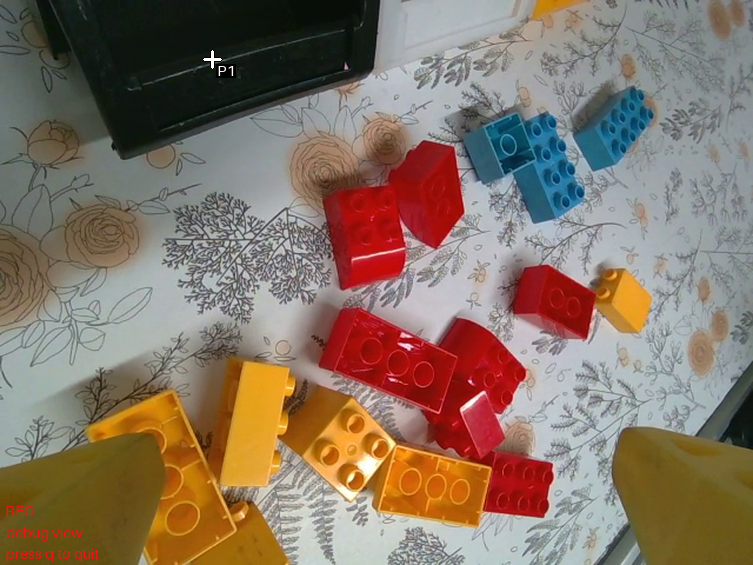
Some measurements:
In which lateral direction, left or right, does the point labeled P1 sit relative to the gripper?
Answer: I'd say left.
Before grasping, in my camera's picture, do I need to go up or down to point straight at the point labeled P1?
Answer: Move up in the image.
